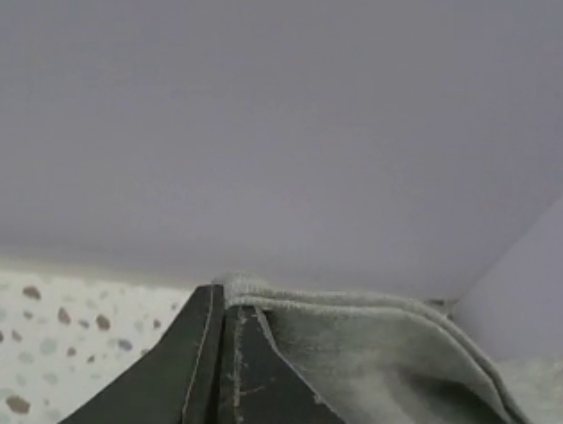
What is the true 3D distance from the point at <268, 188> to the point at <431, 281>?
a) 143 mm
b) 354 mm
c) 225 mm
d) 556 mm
b)
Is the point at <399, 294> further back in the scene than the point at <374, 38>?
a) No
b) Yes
b)
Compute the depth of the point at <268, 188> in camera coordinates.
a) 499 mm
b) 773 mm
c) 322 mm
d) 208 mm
b)
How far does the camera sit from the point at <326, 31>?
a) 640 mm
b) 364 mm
a)
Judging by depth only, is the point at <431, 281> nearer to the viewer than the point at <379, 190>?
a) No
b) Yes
a)
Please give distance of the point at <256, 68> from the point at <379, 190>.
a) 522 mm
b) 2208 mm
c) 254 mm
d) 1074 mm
c)
